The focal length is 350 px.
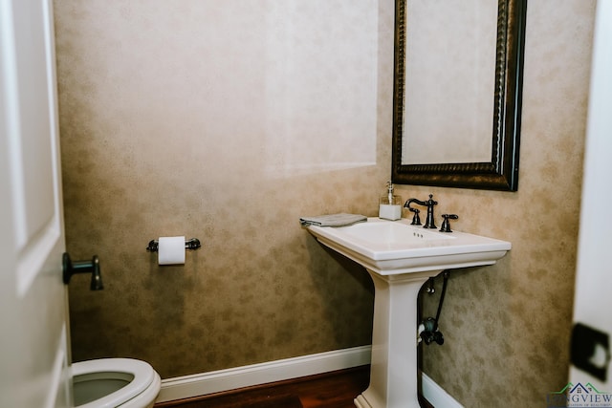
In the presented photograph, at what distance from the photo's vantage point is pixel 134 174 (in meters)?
1.62

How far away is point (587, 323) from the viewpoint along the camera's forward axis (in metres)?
0.34

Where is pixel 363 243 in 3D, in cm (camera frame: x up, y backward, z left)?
(-15, -133, -22)

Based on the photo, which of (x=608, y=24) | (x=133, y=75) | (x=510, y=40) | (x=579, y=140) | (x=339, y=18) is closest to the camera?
(x=608, y=24)

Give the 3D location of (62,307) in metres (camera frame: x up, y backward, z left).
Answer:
(-0.19, -0.64, 0.45)

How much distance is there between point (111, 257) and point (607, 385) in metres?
1.75

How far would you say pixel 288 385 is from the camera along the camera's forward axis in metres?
1.89

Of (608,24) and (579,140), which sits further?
(579,140)

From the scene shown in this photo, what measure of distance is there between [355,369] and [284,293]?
25.3 inches

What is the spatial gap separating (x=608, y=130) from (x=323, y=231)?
131 cm

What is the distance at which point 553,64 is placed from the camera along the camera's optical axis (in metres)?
1.17

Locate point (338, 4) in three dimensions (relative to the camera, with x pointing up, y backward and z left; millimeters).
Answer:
(1062, -1867, -175)

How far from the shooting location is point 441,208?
1675 mm

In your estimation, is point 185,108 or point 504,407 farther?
point 185,108

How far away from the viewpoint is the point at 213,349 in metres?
1.80

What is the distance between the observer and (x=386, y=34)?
1965mm

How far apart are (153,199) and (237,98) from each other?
0.63 m

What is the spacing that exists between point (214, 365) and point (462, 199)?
4.79ft

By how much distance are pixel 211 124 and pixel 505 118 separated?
127 cm

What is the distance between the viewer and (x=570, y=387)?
1.19ft

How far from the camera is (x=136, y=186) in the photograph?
63.9 inches

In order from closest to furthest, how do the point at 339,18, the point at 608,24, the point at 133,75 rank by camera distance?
the point at 608,24
the point at 133,75
the point at 339,18

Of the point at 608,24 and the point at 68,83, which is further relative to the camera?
the point at 68,83
